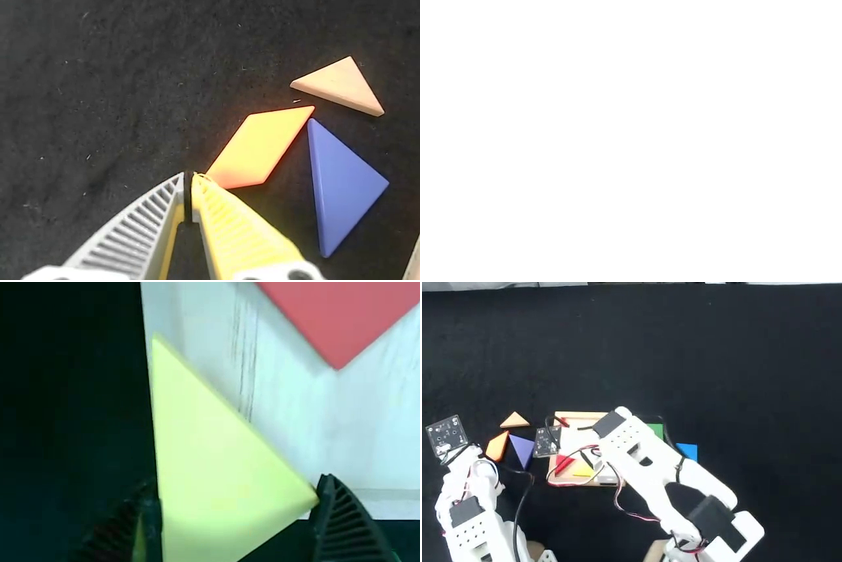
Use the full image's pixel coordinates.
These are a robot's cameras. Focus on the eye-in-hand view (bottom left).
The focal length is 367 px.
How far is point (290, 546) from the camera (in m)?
0.17
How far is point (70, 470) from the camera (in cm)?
14.6
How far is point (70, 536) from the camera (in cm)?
16.3
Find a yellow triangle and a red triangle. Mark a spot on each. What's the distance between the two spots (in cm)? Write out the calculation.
Yellow triangle: at (203, 455), depth ≈ 11.2 cm
Red triangle: at (340, 293), depth ≈ 11.1 cm
Difference across the image ≈ 6.4 cm
Depth difference = 11.2 − 11.1 = 0.1 cm
Straight-line distance = √(difference across the image² + depth difference²) = √(6.4² + 0.1²) = 6.4 cm
